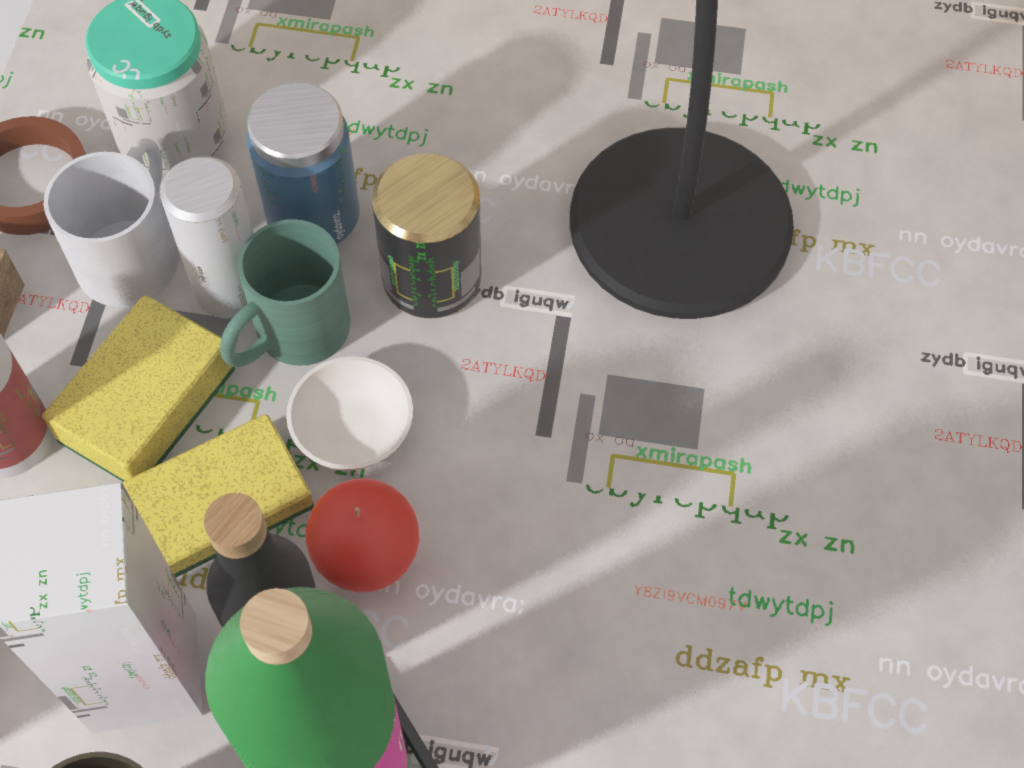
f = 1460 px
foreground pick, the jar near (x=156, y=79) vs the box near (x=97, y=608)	box
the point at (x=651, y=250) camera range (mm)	1085
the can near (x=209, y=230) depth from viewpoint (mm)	969
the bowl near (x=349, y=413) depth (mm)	1035
